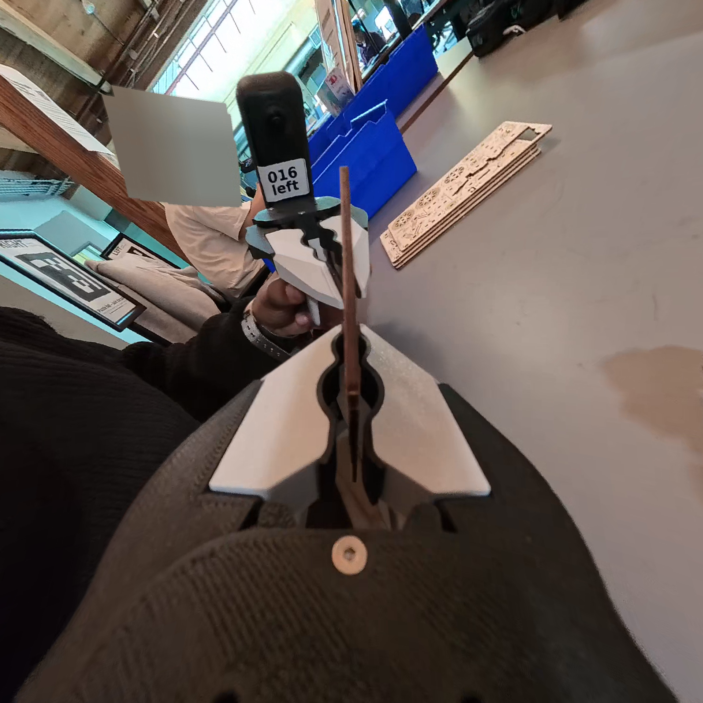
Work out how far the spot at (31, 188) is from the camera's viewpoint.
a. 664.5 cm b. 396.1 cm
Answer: b
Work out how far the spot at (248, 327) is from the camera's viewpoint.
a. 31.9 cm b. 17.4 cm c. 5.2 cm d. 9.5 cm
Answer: a
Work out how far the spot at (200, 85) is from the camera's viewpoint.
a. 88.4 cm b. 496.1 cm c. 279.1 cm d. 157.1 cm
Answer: b
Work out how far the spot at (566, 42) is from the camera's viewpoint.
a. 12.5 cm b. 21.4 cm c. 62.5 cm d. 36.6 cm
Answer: d
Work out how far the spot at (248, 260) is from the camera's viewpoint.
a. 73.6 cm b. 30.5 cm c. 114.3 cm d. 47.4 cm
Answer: c
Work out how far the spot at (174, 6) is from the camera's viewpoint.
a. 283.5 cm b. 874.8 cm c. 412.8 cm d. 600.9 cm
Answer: c
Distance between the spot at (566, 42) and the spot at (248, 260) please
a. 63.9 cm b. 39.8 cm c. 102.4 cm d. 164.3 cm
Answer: c
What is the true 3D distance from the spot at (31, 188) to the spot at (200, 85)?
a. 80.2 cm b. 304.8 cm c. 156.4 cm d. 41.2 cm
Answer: b
